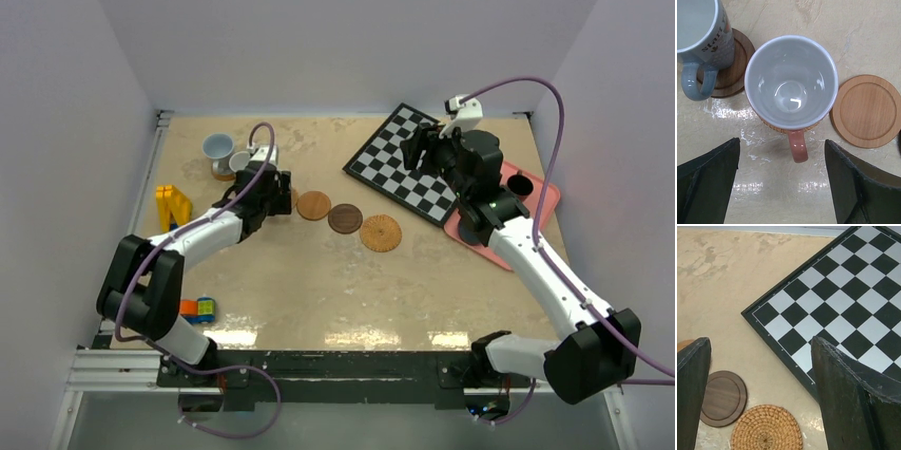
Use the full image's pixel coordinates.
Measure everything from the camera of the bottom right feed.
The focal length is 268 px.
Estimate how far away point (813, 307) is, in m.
0.454
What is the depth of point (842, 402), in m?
0.092
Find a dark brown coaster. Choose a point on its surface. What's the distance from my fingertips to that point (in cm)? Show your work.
Where the fingertips would meet: at (759, 343), depth: about 14.9 cm
Dark brown coaster: at (723, 398), depth: about 43.0 cm
Forward = object depth - fingertip depth = 43.0 - 14.9 = 28.1 cm
Right of the fingertips: about -6.0 cm
Down from the fingertips: about 12.4 cm
Straight-line distance = sqrt(forward^2 + right^2 + down^2) = sqrt(28.1^2 + (-6.0)^2 + 12.4^2) = 31.3 cm
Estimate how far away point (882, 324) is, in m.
0.413
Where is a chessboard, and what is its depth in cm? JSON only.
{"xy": [864, 301], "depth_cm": 43.9}
